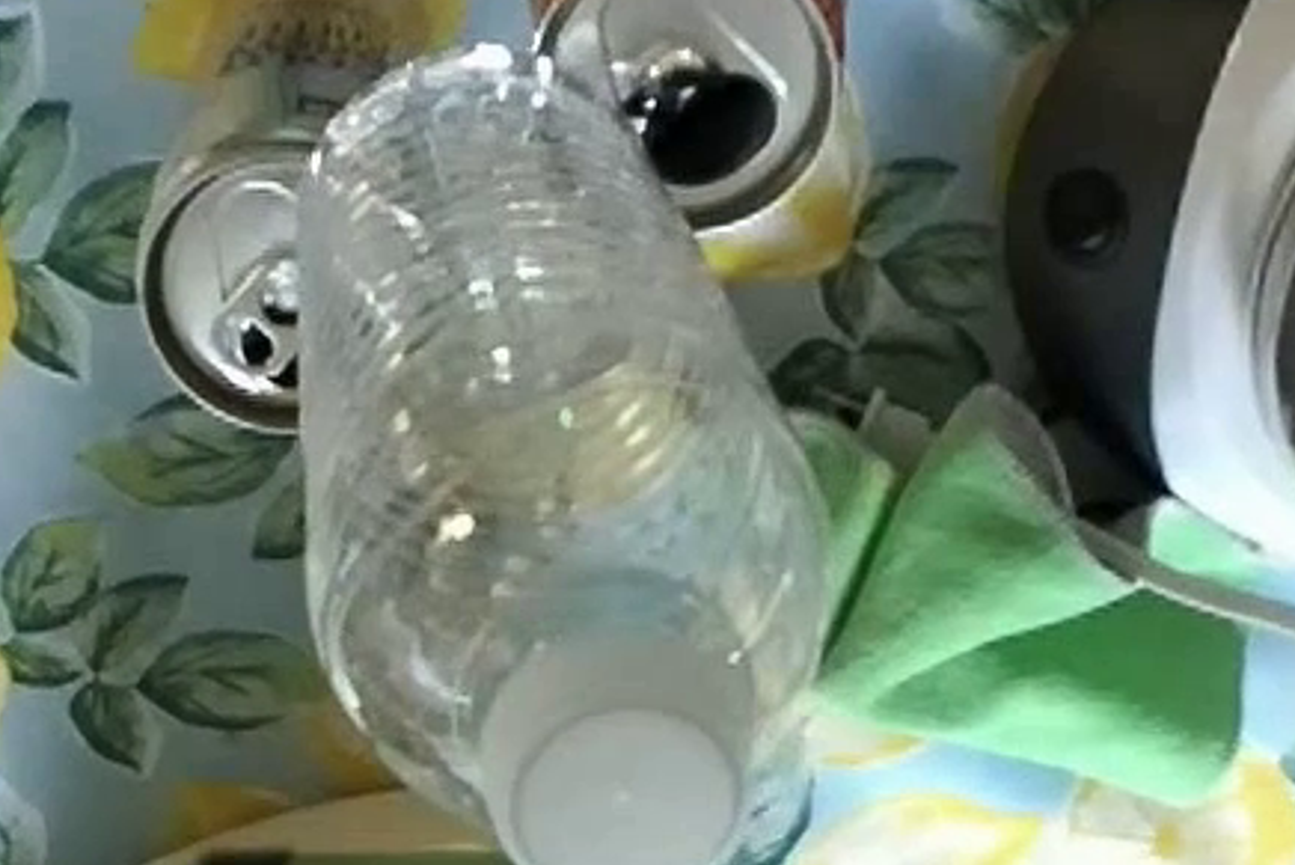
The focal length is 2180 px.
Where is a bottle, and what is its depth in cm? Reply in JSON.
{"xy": [571, 536], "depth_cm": 23.9}
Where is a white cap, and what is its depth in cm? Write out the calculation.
Position in the image: (610, 753)
Opposite edges: (479, 771), (744, 771)
Apparent size = 744 - 479 = 265 px
True size: about 2.7 cm
Depth = focal length * true size / apparent size = 2180 * 2.7 / 265 = 22.2 cm
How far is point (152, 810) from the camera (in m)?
0.637
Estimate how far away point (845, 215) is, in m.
0.549
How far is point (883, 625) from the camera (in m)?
0.566
